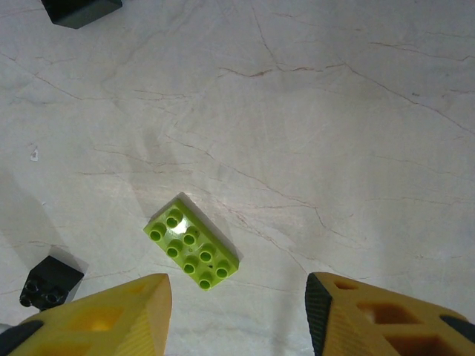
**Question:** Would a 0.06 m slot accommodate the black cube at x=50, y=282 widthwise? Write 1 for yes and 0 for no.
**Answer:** 1

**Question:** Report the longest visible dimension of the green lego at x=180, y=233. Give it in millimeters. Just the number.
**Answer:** 61

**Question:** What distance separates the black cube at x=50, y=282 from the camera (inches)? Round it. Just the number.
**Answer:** 8

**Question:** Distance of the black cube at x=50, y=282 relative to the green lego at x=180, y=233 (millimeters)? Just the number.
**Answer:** 105

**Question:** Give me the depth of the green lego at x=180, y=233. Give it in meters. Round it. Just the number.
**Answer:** 0.19

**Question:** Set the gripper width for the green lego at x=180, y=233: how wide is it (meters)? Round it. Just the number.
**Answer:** 0.03

